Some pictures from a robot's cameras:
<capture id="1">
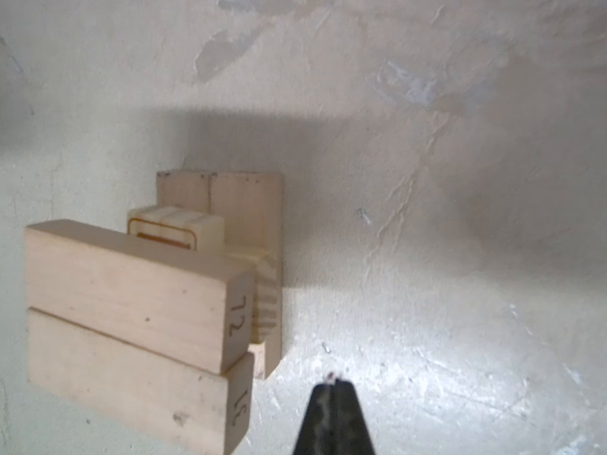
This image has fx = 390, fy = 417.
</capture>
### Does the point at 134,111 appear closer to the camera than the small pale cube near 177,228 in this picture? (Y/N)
N

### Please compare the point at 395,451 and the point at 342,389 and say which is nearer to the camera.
Of the point at 395,451 and the point at 342,389, the lower depth value goes to the point at 342,389.

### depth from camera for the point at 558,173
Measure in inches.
The point at 558,173 is at a depth of 5 inches.

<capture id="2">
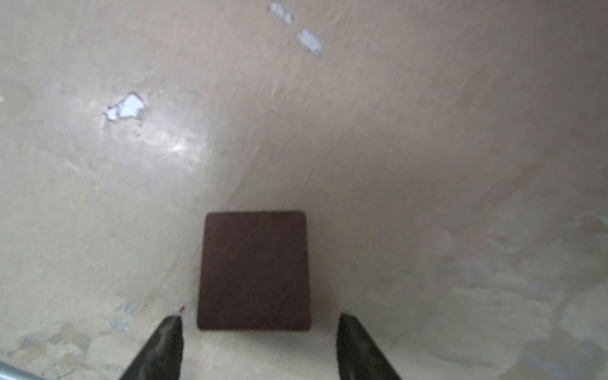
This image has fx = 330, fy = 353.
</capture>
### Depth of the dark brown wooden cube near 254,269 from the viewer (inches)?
The distance from the camera to the dark brown wooden cube near 254,269 is 4 inches.

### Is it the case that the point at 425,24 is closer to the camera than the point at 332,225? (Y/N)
Y

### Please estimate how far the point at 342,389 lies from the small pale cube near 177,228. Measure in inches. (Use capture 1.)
In the real scene, the point at 342,389 and the small pale cube near 177,228 are separated by 3 inches, point to point.

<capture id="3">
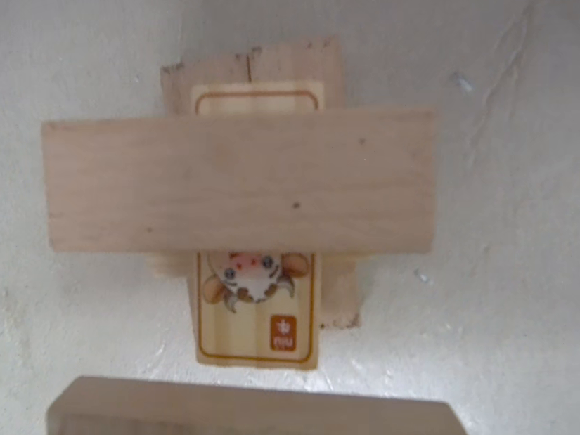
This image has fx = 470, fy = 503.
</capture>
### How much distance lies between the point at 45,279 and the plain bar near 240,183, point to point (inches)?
Going straight from the point at 45,279 to the plain bar near 240,183 covers 4 inches.

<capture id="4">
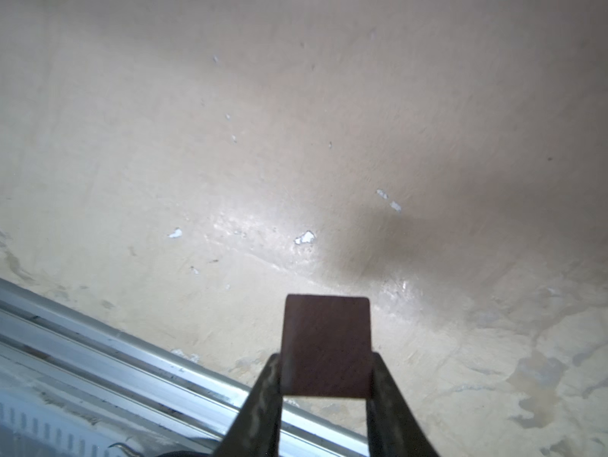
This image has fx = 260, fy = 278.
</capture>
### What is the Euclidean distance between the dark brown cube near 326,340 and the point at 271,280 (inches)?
Measured in 3D, the distance from the dark brown cube near 326,340 to the point at 271,280 is 3 inches.

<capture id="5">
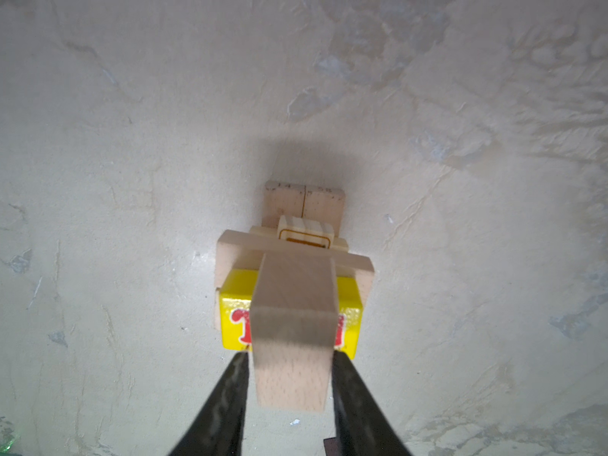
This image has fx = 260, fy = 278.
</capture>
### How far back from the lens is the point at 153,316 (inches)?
The depth of the point at 153,316 is 8 inches.

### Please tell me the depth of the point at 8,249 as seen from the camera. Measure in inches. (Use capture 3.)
The range from the camera to the point at 8,249 is 6 inches.

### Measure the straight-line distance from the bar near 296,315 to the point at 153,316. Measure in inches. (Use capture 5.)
From the bar near 296,315 to the point at 153,316 it is 7 inches.

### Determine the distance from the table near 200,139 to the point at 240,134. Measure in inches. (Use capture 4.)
Straight-line distance, the table near 200,139 to the point at 240,134: 1 inch.

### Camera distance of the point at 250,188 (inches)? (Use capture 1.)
The point at 250,188 has a depth from the camera of 6 inches.

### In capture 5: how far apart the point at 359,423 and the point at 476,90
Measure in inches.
The point at 359,423 and the point at 476,90 are 6 inches apart.

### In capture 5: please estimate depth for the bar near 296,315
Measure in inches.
In camera coordinates, the bar near 296,315 has a depth of 3 inches.

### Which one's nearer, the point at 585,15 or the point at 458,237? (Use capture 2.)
The nearer to the camera, of the point at 585,15 and the point at 458,237, is the point at 585,15.

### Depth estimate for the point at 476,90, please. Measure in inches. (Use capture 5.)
Judging by eye, the point at 476,90 is 6 inches from the camera.

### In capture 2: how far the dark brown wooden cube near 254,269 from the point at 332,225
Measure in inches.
The distance from the dark brown wooden cube near 254,269 to the point at 332,225 is 1 inch.

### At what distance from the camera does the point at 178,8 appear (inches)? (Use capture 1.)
The point at 178,8 has a depth from the camera of 6 inches.

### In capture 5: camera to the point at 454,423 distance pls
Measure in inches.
The point at 454,423 has a depth from the camera of 10 inches.

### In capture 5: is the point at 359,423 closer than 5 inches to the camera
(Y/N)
Y

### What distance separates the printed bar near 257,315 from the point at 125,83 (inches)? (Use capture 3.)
The printed bar near 257,315 and the point at 125,83 are 3 inches apart.

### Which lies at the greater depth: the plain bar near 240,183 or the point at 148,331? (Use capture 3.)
Between the plain bar near 240,183 and the point at 148,331, the object deeper in the scene is the point at 148,331.

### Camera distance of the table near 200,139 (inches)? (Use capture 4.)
The depth at the table near 200,139 is 6 inches.

